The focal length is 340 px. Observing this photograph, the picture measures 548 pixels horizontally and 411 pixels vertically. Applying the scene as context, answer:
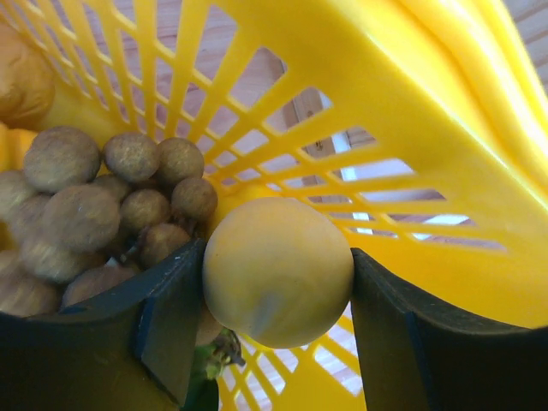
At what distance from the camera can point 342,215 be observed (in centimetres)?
18.4

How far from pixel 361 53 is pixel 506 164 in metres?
0.04

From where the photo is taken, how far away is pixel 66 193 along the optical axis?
0.371 ft

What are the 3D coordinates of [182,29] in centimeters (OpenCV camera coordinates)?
(-2.8, -5.1, 9.5)

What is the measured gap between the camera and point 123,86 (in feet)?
0.55

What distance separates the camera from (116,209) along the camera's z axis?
121mm

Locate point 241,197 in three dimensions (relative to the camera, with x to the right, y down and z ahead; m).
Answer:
(-0.021, -0.006, 0.188)

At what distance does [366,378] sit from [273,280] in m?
0.04

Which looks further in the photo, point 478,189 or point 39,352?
point 478,189

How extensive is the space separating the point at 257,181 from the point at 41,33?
13.1cm

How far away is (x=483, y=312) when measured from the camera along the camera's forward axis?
0.416 ft

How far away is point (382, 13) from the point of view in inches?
2.46

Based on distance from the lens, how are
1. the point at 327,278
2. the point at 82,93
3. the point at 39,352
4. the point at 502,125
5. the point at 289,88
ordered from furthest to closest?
the point at 82,93
the point at 327,278
the point at 289,88
the point at 502,125
the point at 39,352

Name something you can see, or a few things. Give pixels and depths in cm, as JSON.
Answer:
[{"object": "basket", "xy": [411, 111], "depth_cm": 7.6}, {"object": "yellow round fruit", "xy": [278, 270], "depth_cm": 11.0}]

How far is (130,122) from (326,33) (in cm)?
18.8

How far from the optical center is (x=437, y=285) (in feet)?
0.47

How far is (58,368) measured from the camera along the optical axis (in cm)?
5.3

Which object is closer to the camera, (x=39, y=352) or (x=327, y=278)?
(x=39, y=352)
